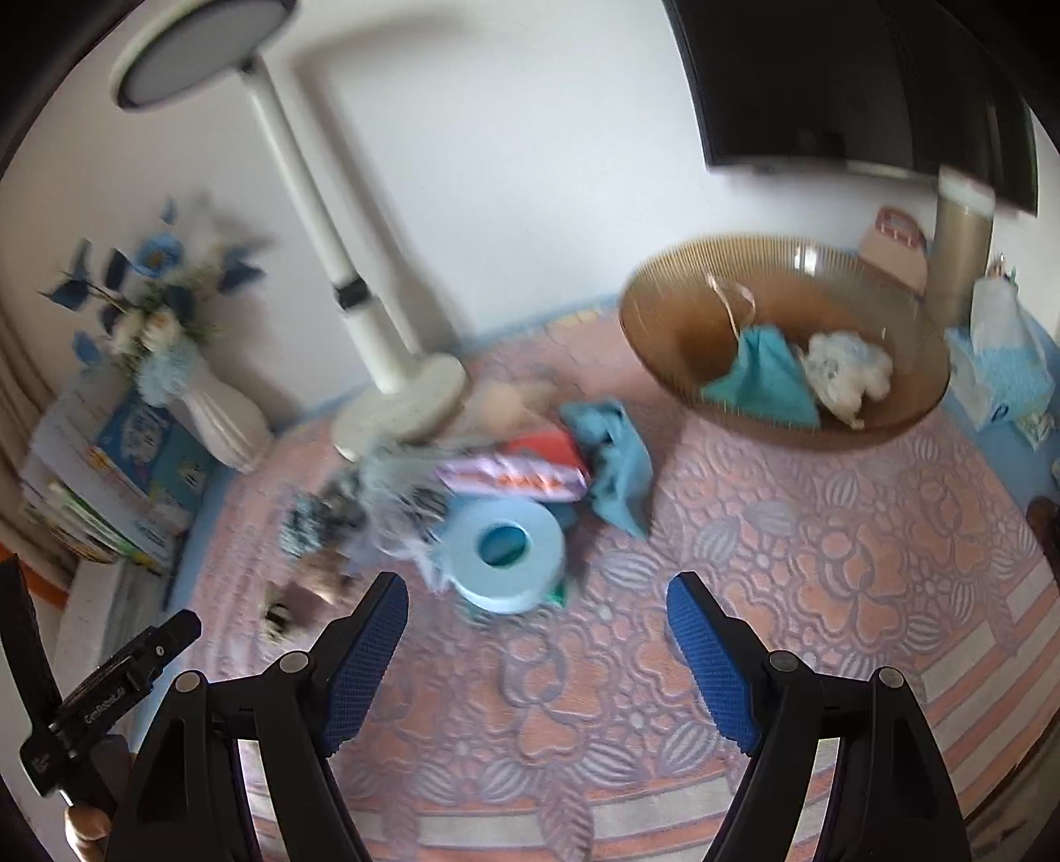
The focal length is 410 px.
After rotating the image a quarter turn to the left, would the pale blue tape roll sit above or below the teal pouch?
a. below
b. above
a.

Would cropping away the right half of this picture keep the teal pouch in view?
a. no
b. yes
a.

